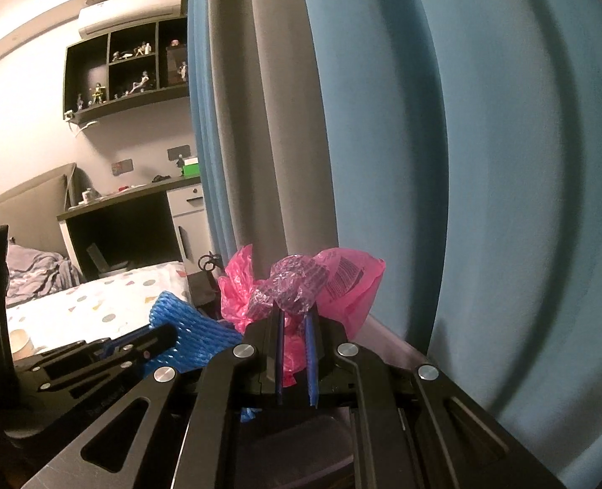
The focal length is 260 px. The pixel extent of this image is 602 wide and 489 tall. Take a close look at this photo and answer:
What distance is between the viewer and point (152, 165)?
5.403 feet

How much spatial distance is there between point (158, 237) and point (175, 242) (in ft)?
0.466

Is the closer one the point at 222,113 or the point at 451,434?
the point at 451,434

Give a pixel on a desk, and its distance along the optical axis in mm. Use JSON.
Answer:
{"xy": [127, 215], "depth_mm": 1381}

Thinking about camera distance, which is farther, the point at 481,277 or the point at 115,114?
the point at 115,114

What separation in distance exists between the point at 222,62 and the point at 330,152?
26.7 centimetres

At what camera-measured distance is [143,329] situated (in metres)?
0.164

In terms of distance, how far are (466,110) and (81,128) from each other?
2.087 m

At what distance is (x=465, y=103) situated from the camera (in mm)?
123

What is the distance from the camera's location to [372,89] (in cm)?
19.6

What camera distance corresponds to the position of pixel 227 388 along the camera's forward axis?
0.204 ft

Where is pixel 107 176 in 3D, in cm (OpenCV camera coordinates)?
(-144.4, -50.3, 149.8)

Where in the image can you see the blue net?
[182,324]

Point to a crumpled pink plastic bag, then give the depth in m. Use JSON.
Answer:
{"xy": [345, 287], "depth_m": 0.147}

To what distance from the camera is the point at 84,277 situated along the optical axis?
3.767ft

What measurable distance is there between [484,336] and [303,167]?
281 millimetres

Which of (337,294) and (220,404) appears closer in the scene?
(220,404)

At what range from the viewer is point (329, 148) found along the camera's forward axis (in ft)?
0.909

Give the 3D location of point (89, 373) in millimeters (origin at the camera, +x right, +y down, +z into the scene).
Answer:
(-104, 65, 85)

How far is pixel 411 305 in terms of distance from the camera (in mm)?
242
